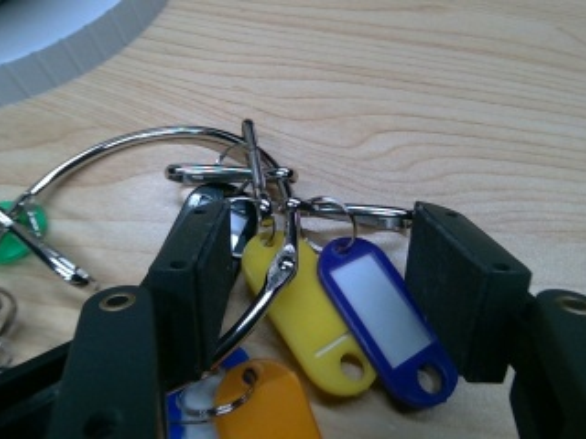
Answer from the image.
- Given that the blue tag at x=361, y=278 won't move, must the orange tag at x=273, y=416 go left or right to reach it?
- right
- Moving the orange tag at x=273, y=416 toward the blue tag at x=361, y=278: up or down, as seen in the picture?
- up
